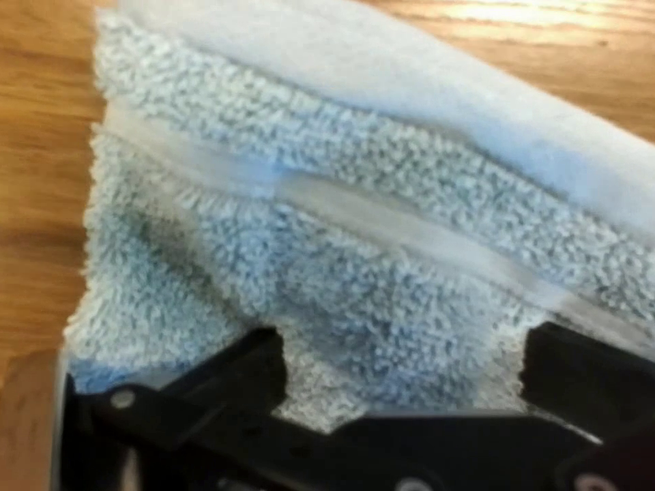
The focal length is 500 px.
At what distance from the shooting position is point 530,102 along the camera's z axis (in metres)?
0.131

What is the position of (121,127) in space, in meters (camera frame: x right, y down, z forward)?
(-0.054, -0.031, 0.129)

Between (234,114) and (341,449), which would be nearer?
(341,449)

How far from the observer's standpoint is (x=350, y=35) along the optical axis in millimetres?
125

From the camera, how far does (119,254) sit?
0.138 metres

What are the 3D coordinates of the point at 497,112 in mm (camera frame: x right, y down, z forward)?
(43, -34, 130)

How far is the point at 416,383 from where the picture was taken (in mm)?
147

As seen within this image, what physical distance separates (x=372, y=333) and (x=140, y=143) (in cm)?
8.2

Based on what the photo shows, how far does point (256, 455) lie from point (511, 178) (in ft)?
0.322

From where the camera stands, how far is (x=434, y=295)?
13.8cm

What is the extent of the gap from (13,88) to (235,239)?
0.070m

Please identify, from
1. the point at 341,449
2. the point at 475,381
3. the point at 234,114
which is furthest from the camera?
the point at 475,381

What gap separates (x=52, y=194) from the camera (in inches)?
5.32

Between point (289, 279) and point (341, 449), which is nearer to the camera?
point (341, 449)

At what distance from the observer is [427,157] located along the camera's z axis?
131mm

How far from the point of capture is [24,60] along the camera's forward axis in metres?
0.126

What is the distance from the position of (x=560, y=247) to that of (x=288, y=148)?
7.8cm

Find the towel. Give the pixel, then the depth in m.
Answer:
[358,252], 0.134 m
